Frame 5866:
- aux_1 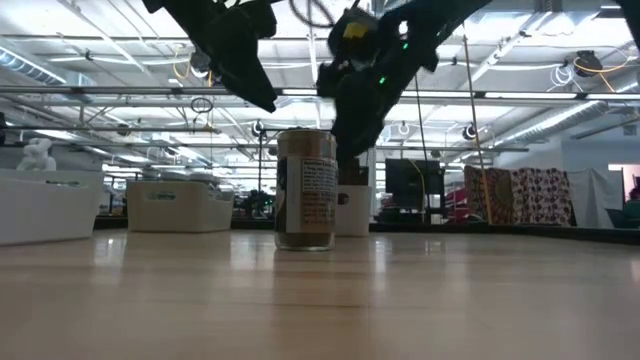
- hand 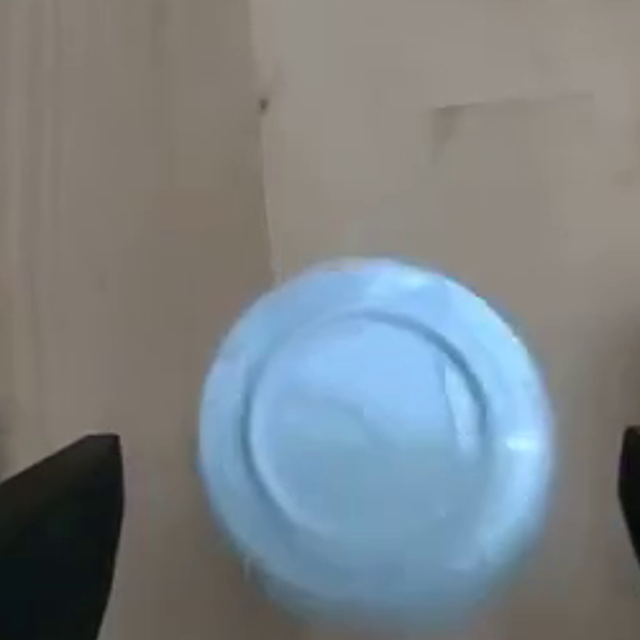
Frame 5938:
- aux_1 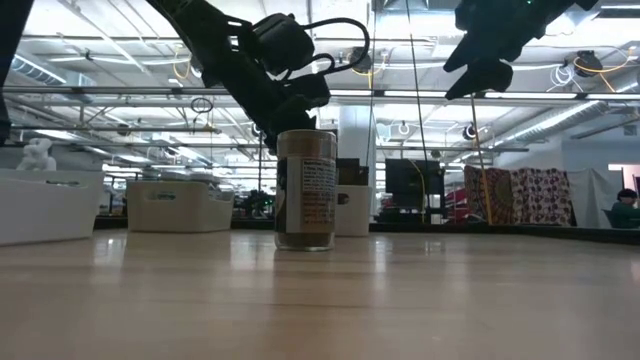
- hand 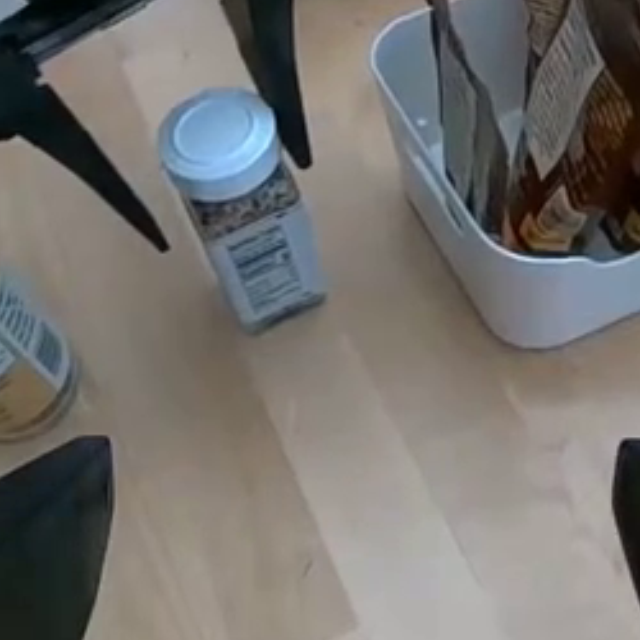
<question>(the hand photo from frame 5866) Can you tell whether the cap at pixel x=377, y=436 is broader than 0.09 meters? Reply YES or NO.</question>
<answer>NO.</answer>
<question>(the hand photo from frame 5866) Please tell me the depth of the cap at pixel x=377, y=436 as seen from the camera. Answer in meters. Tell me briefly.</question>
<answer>0.101 meters.</answer>
